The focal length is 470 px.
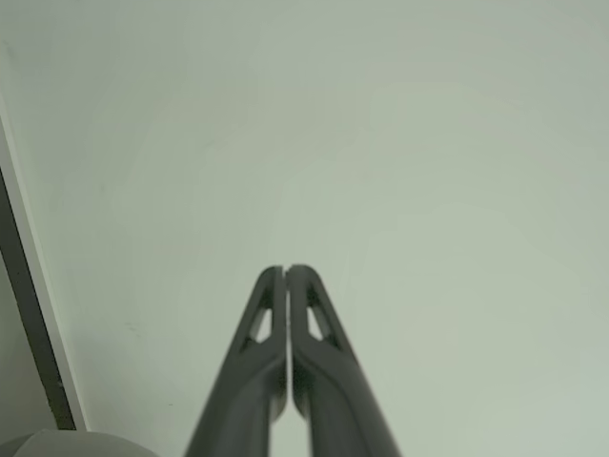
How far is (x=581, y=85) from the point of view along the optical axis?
0.672m

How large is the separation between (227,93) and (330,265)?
324 millimetres

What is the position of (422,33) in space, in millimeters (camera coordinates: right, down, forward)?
(158, -262, 639)

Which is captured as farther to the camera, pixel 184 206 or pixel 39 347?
pixel 39 347

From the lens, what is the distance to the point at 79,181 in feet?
2.347

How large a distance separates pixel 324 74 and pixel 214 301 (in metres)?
0.423

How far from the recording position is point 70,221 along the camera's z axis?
745 mm

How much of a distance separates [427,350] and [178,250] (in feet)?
1.618

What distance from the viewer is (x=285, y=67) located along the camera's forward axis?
0.652 metres

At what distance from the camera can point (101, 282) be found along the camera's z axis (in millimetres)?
797

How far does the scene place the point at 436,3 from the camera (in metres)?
0.623

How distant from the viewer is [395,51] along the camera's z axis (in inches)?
25.51

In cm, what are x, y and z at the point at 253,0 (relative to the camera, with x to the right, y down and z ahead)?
(-6.7, -30.1, 61.4)

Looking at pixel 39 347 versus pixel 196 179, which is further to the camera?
pixel 39 347

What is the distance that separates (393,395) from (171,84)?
0.702 meters

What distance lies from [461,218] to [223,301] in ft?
1.397

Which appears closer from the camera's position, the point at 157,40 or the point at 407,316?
the point at 157,40

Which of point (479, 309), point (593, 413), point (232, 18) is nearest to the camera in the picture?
point (232, 18)

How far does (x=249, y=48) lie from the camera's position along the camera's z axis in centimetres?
63.9

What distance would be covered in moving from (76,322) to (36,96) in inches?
16.24

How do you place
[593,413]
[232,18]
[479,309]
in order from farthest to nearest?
[593,413] → [479,309] → [232,18]

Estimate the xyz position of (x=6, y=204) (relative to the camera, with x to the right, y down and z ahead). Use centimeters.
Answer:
(-48.4, -3.9, 72.0)

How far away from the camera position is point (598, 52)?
653mm
